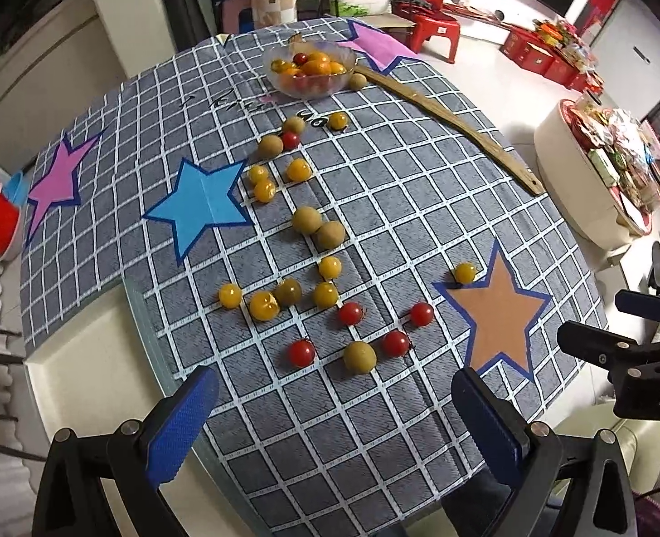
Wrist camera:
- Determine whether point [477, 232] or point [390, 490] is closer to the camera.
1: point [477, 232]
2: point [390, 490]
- 2
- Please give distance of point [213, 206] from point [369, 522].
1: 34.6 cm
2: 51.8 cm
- 1
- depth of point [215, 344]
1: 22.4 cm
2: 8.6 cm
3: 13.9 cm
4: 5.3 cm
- 1
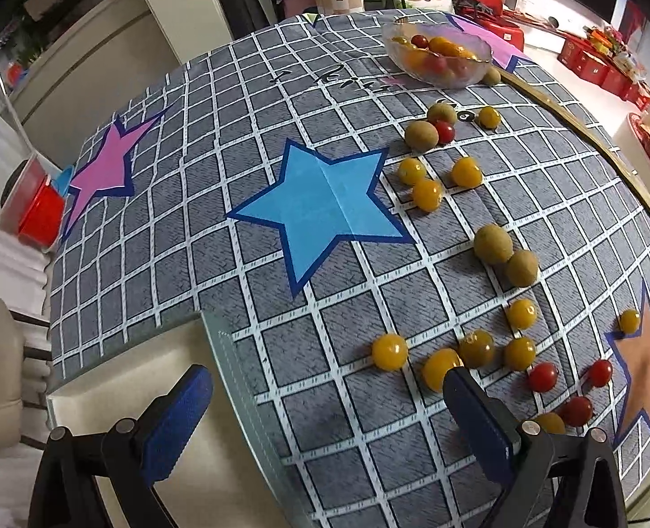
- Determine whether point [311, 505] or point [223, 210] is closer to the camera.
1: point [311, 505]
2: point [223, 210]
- 1
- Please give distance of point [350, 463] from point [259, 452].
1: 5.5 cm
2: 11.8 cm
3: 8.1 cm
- 1
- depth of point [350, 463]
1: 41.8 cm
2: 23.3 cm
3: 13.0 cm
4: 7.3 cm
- 3
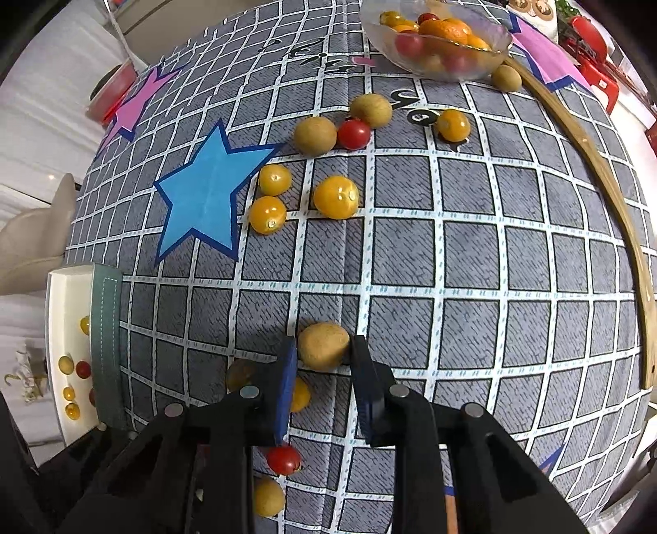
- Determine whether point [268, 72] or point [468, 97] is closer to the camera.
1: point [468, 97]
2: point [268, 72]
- 1
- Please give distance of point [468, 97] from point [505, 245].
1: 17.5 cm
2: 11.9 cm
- 2
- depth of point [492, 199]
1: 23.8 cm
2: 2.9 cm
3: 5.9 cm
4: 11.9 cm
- 4
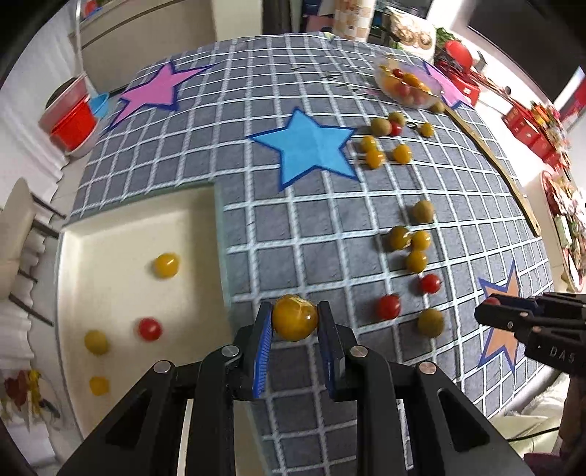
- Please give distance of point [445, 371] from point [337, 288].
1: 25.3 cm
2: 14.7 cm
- 2
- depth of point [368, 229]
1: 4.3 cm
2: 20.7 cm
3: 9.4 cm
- 2
